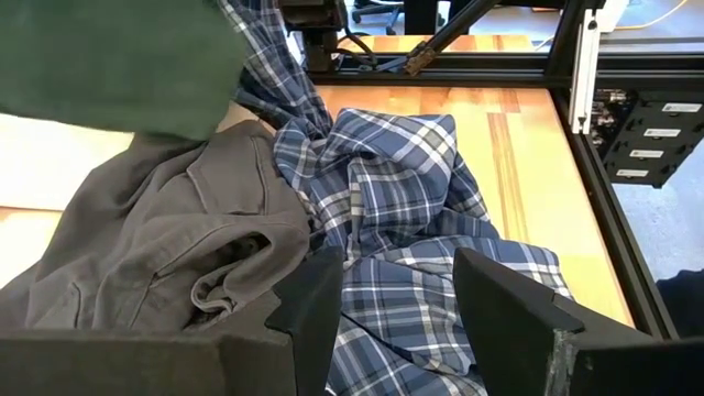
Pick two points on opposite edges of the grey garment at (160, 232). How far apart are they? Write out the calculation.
Physical size ≈ 19.4 cm
Opposite edges: (48, 248), (304, 212)
Size in pixels = √((304 − 48)² + (248 − 212)²) = 259 px
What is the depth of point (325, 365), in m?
0.086
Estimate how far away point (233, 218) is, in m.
0.228
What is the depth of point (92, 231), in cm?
26.6
